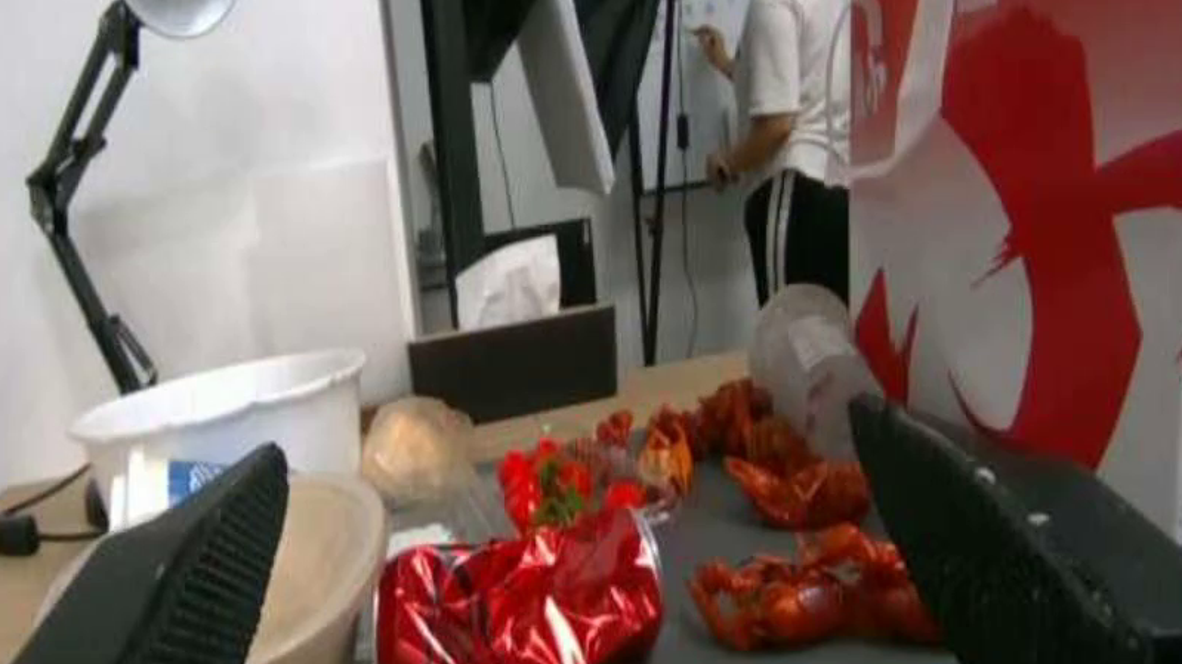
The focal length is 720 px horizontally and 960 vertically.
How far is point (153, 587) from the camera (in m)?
0.084
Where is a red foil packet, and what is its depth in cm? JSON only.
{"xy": [512, 617], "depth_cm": 32.5}
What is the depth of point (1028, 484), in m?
0.089
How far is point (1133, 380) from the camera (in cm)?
36.2
